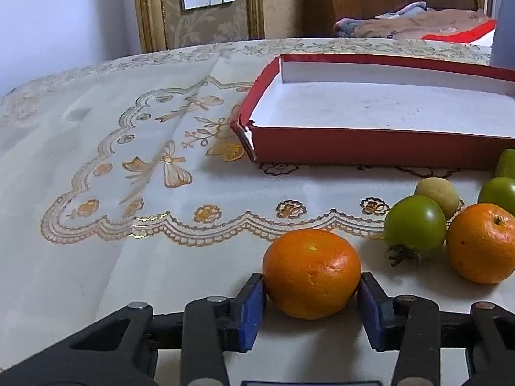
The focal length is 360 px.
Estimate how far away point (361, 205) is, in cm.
22.9
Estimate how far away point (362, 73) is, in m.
0.413
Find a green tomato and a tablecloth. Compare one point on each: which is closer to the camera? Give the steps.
Green tomato: pixel (415, 223), depth ≈ 17.6 cm
Tablecloth: pixel (76, 213), depth ≈ 21.8 cm
Compare the depths: 17.6 < 21.8
Answer: green tomato
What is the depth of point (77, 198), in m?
0.234
